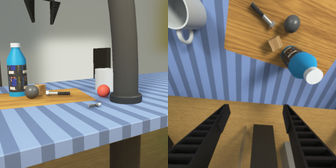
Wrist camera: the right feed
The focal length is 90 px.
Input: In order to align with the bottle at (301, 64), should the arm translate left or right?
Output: Right
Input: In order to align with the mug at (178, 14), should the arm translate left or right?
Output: Left
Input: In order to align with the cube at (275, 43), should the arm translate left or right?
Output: Right
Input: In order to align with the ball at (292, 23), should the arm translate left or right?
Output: Right
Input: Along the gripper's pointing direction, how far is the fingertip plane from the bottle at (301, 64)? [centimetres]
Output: 10.4 cm
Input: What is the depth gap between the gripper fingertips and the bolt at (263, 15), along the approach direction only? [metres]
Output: 0.224 m
